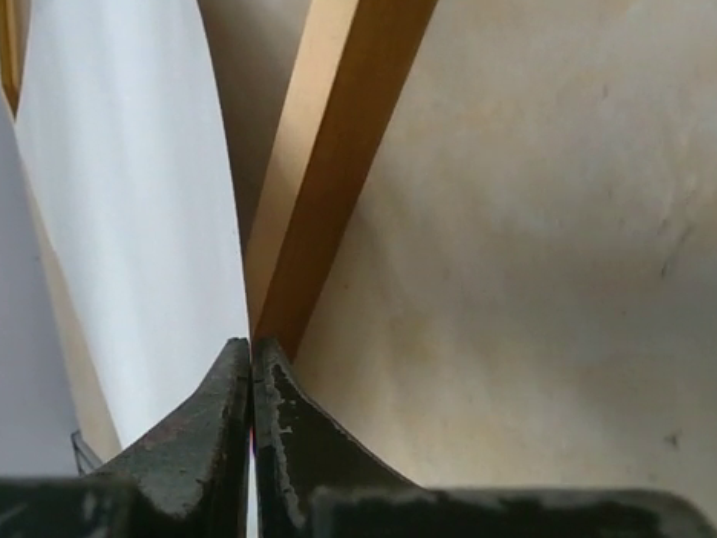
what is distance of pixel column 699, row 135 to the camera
The range from the camera to pixel column 699, row 135 is 0.100 meters.
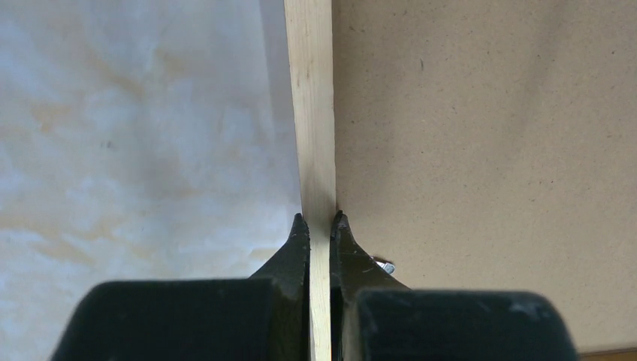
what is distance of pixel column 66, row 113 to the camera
The range from the camera to pixel column 66, row 113 is 0.127 meters.
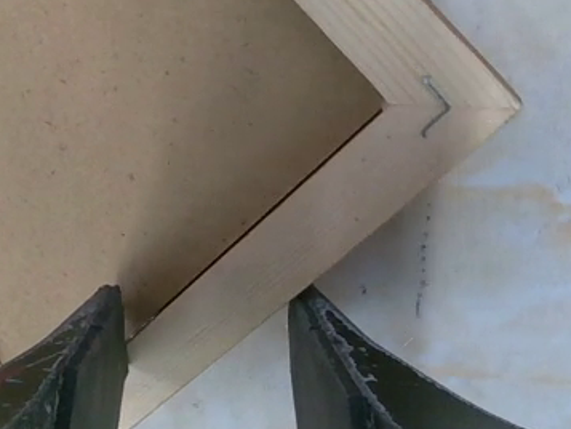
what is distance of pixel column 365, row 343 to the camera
The range from the camera to pixel column 365, row 343 is 0.110 meters.
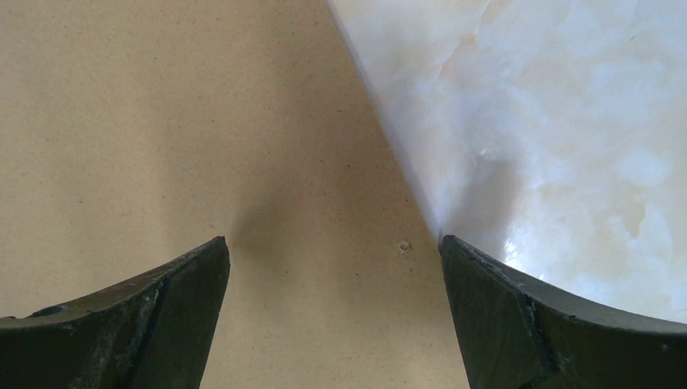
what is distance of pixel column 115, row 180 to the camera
The range from the camera to pixel column 115, row 180 is 0.171 meters.
